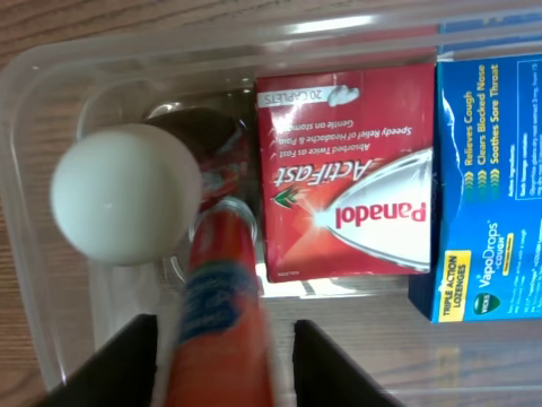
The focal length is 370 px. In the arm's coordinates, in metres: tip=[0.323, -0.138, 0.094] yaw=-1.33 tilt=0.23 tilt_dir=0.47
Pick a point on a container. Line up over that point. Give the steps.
Container: pixel (81, 85)
Where the gripper would land: (231, 225)
Offset right in the picture ≈ -0.075 m
Offset up in the picture ≈ 0.071 m
Picture right, in the arm's axes = (cos(yaw), sin(yaw)) = (cos(-1.33), sin(-1.33)) = (0.238, -0.971)
Picture up, in the arm's axes = (-sin(yaw), cos(yaw)) = (0.971, 0.238)
Move = offset right · picture right + offset up · picture up = -0.075 · (0.238, -0.971) + 0.071 · (0.971, 0.238) = (0.051, 0.090) m
Goal = tip + move = (0.323, -0.138) + (0.051, 0.090) = (0.374, -0.048) m
Length of the move = √(0.051² + 0.090²) = 0.103 m
Lined up before moving (within 0.02 m)? 0.103 ≥ 0.02, so no
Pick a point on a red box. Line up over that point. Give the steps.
Red box: pixel (346, 120)
Where the gripper would land: (231, 225)
Offset right in the picture ≈ 0.045 m
Offset up in the picture ≈ 0.055 m
Picture right, in the arm's axes = (cos(yaw), sin(yaw)) = (cos(-1.33), sin(-1.33)) = (0.238, -0.971)
Picture up, in the arm's axes = (-sin(yaw), cos(yaw)) = (0.971, 0.238)
Move = offset right · picture right + offset up · picture up = 0.045 · (0.238, -0.971) + 0.055 · (0.971, 0.238) = (0.064, -0.031) m
Goal = tip + move = (0.323, -0.138) + (0.064, -0.031) = (0.387, -0.169) m
Length of the move = √(0.064² + (-0.031)²) = 0.071 m
Lined up before moving (within 0.02 m)? 0.071 ≥ 0.02, so no
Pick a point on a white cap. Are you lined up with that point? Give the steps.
White cap: pixel (127, 175)
Where the gripper would land: (231, 225)
Offset right in the picture ≈ -0.017 m
Offset up in the picture ≈ 0.044 m
Picture right, in the arm's axes = (cos(yaw), sin(yaw)) = (cos(-1.33), sin(-1.33)) = (0.238, -0.971)
Picture up, in the arm's axes = (-sin(yaw), cos(yaw)) = (0.971, 0.238)
Move = offset right · picture right + offset up · picture up = -0.017 · (0.238, -0.971) + 0.044 · (0.971, 0.238) = (0.039, 0.027) m
Goal = tip + move = (0.323, -0.138) + (0.039, 0.027) = (0.362, -0.111) m
Length of the move = √(0.039² + 0.027²) = 0.047 m
Lined up (within 0.02 m)? 0.047 ≥ 0.02, so no
